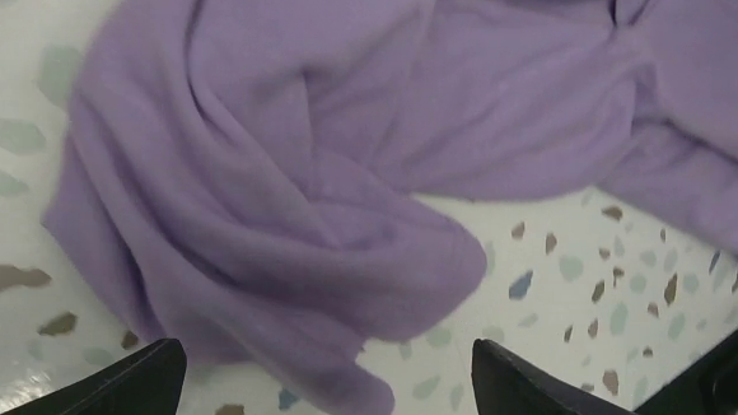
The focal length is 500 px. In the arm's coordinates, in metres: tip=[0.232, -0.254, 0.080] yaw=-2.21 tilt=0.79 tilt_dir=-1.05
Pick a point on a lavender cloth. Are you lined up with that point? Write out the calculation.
Lavender cloth: pixel (264, 105)
Where the gripper would land if lowered straight down: (288, 319)
Gap right in the image ~ -0.009 m
Gap up in the image ~ 0.076 m
Image right, in the arm's axes = (cos(yaw), sin(yaw)) = (cos(-2.21), sin(-2.21)) = (-0.597, -0.803)
Image up, in the arm's axes = (-sin(yaw), cos(yaw)) = (0.803, -0.597)
Move = gap right * image right + gap up * image up = -0.009 * (-0.597, -0.803) + 0.076 * (0.803, -0.597) = (0.066, -0.038) m
New position = tip + move = (0.232, -0.254) + (0.066, -0.038) = (0.298, -0.292) m
Distance to move = sqrt(0.066**2 + (-0.038)**2) = 0.076 m
Lined up (within 0.02 m)? 0.076 >= 0.02, so no
